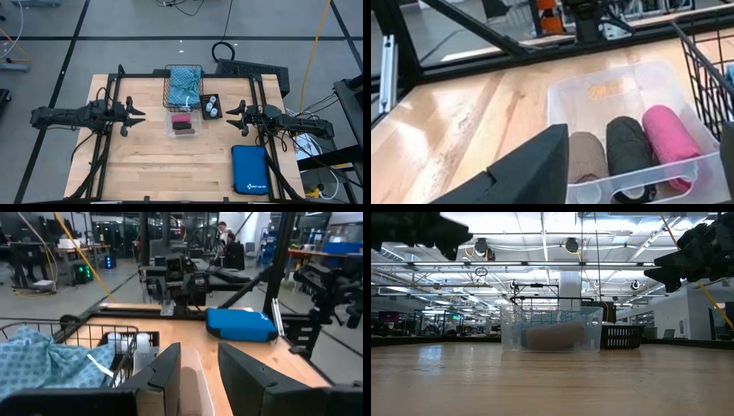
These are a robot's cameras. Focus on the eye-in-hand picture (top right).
1. Compare the depth of the spot at pixel x=522, y=167 and the dark roll @ x=629, y=148; which is closer to the camera?
The spot at pixel x=522, y=167
2. Give an estimate of the distance between the spot at pixel x=522, y=167 and the dark roll @ x=629, y=148. A rough figure will do.
Around 11 inches
3. Not the pixel distance, the real one: how far is the spot at pixel x=374, y=119 from the brown roll @ x=583, y=152? A rough figure will do.
Around 19 inches
4. Which is closer: the spot at pixel x=462, y=172, the brown roll @ x=583, y=152?
The brown roll @ x=583, y=152
5. Which object, the spot at pixel x=396, y=112 or the spot at pixel x=642, y=78, has more distance to the camera?
The spot at pixel x=396, y=112
